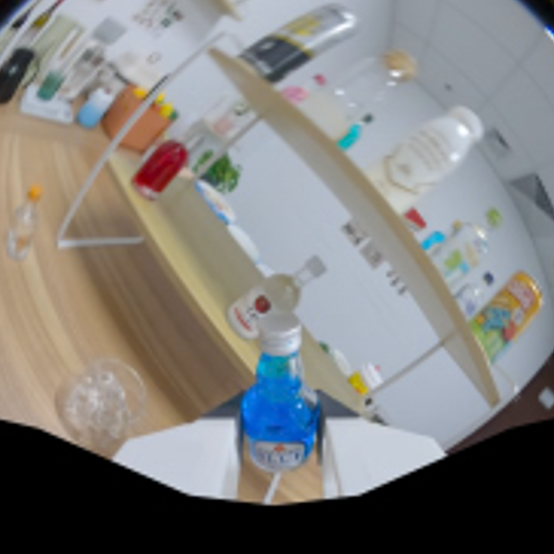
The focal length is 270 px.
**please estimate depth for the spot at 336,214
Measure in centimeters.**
195.8 cm

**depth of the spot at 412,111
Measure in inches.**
65.9 in

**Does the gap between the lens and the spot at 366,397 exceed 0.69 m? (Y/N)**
N

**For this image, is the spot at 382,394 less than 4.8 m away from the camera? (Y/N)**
Y

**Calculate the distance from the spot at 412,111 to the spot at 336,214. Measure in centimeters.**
116.1 cm

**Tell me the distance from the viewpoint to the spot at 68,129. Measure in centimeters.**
42.2 cm

